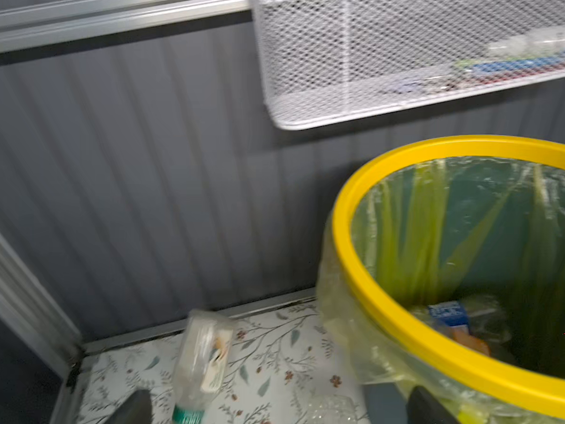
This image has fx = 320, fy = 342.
To be level with the liner at <563, 258>, the gripper must still advance 21.2 cm.
Horizontally, the liner at <563, 258> is offset from the gripper to the right.
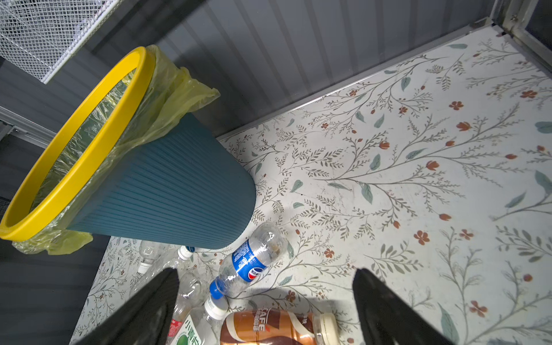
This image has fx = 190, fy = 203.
To be level with the bin at <167, 194>, the gripper must still advance 15.7 cm.
Horizontally, the bin at <167, 194> is offset from the gripper to the left.
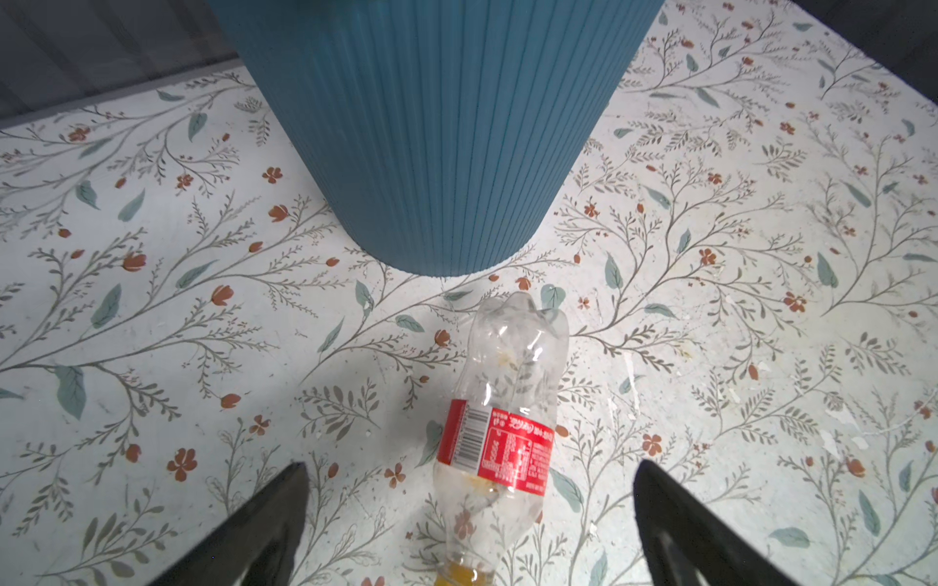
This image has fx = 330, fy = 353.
To be level with the shiny red printed label at <500, 446>, the gripper must still advance 5.1 cm.
Horizontally, the shiny red printed label at <500, 446> is offset from the gripper to the right.
